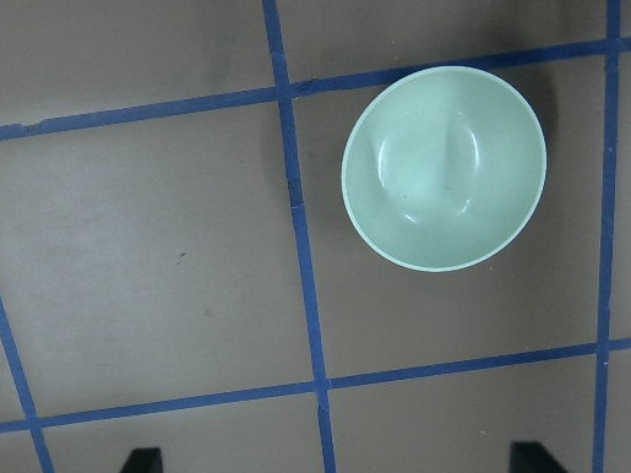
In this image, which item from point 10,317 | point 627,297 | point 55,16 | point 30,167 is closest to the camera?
point 55,16

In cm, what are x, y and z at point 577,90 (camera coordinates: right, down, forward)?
(19.3, -10.8, 42.6)

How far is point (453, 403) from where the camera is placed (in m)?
0.49

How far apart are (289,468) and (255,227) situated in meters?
0.22

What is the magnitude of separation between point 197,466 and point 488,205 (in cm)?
33.1

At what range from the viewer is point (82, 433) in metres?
0.48

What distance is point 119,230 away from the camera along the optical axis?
1.413ft

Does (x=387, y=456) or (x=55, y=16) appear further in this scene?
(x=387, y=456)

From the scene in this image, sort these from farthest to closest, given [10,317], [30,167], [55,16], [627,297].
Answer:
[627,297], [10,317], [30,167], [55,16]

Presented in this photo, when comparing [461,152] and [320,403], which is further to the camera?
[320,403]

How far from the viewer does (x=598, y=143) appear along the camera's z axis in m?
0.44

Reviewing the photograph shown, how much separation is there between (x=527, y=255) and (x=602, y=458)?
217 millimetres

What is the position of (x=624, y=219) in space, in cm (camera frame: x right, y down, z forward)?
(24.4, -1.3, 45.6)

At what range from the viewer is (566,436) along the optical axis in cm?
50.9

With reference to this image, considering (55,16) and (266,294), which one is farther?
(266,294)

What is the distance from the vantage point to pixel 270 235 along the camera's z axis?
44.0 cm

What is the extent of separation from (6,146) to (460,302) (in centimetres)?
36.9

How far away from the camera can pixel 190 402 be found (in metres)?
0.47

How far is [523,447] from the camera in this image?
0.14 m

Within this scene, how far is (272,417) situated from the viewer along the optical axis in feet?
1.59

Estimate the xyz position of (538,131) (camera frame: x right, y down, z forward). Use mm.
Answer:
(145, -68, 376)

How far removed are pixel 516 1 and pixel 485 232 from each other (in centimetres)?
16.3

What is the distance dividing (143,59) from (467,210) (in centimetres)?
25.9
